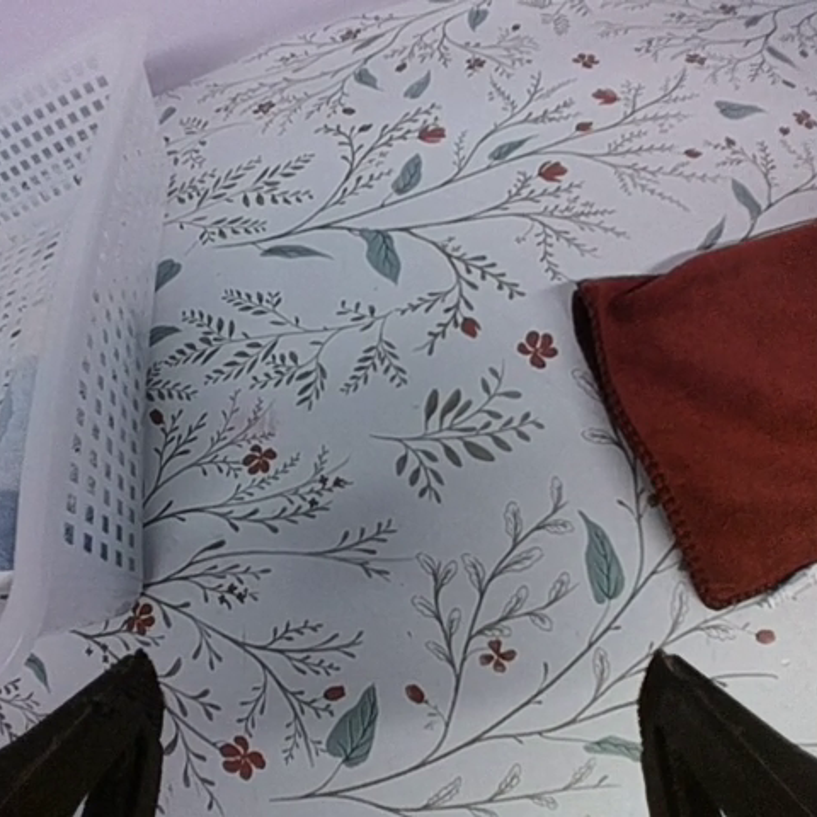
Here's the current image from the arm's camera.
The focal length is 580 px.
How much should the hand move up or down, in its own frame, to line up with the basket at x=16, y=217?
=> Up by 59 mm.
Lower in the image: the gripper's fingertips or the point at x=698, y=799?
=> The point at x=698, y=799.
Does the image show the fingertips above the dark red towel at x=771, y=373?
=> No.
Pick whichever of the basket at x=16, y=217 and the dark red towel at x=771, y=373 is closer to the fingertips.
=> The dark red towel.
